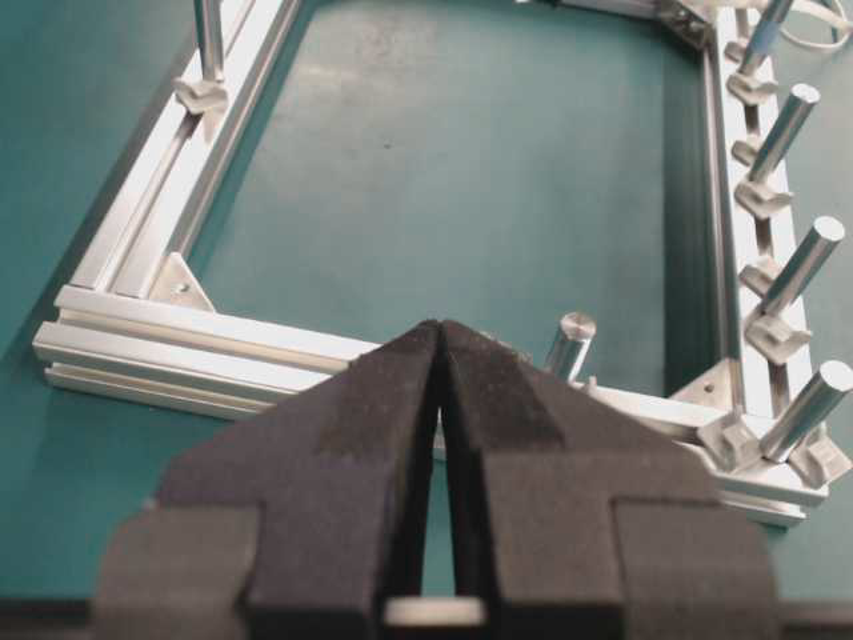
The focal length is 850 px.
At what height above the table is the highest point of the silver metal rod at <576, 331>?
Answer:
7.8 cm
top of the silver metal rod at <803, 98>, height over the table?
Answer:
8.1 cm
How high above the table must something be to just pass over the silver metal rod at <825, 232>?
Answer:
8.0 cm
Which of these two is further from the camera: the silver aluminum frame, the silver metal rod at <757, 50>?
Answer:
The silver metal rod
